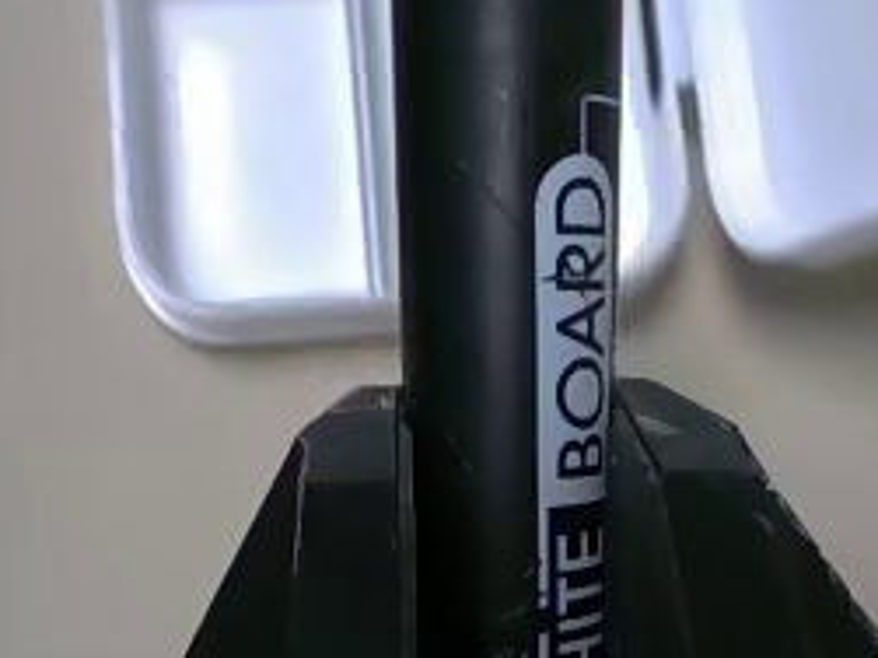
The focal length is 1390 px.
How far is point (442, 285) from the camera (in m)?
0.11
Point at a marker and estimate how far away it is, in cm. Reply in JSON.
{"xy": [505, 533], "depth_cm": 10.9}
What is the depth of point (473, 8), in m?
0.11
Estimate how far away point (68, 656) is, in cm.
20.0
